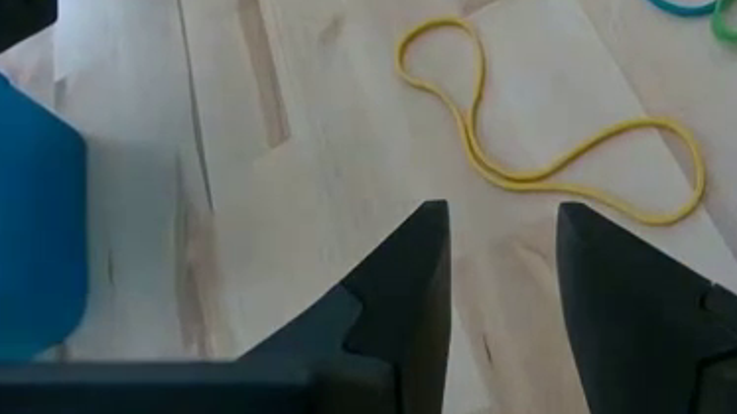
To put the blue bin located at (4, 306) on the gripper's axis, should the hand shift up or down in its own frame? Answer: down
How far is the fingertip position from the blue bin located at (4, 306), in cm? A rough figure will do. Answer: 23
